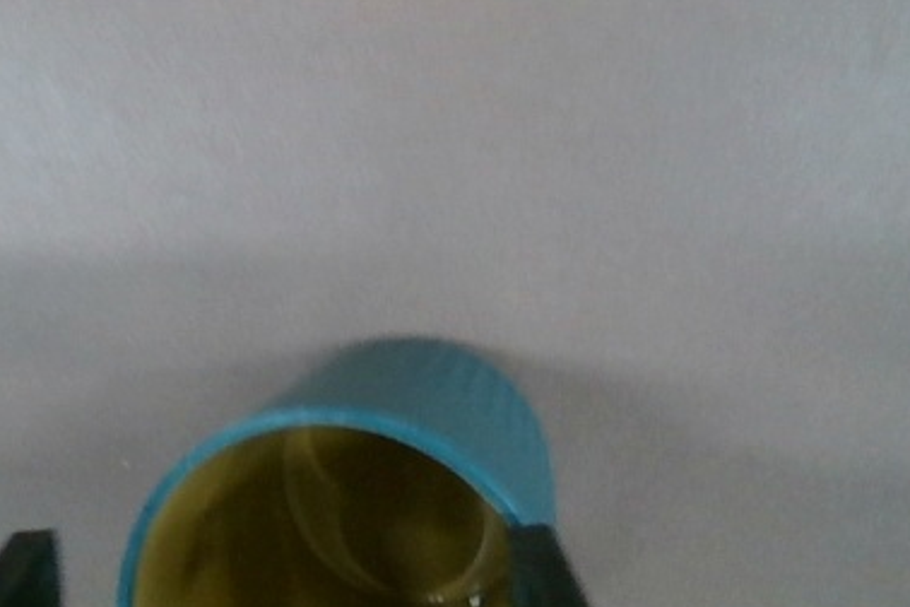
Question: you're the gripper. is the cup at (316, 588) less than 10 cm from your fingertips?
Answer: Yep.

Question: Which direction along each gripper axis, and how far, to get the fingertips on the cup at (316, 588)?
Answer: Right by 0.4 cm, down by 4.4 cm and forward by 7.0 cm.

